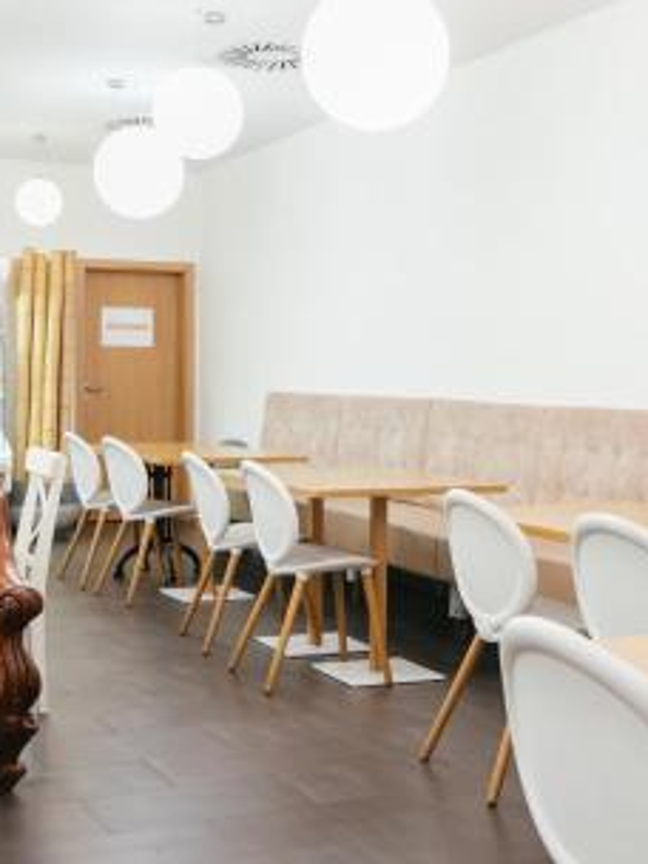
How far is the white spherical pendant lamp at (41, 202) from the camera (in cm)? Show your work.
Opposite edges: (12, 202), (63, 202)
True span ~ 31.5 cm
Span in the image = 63 - 12 = 51 px
Focal length ~ 1410 px
Distance = focal length * true span / span in the image = 1410 * 31.5 / 51 = 870.9 cm
